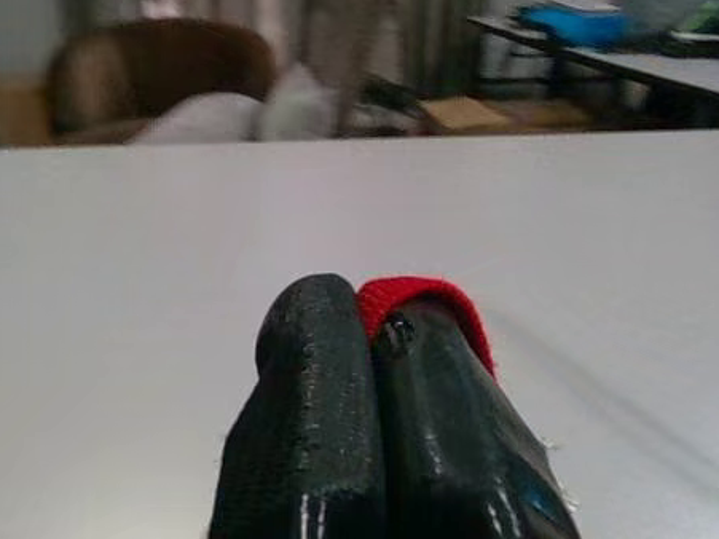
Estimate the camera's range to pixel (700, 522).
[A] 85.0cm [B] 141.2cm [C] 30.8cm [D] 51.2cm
C

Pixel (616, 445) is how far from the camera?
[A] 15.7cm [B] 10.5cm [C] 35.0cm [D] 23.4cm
C

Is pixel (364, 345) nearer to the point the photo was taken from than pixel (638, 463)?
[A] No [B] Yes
B

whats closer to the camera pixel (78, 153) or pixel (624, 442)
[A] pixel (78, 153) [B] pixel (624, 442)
B

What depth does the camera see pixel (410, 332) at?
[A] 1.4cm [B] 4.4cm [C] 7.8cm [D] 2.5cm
C

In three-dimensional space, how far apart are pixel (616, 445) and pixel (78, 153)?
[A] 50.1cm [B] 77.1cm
B

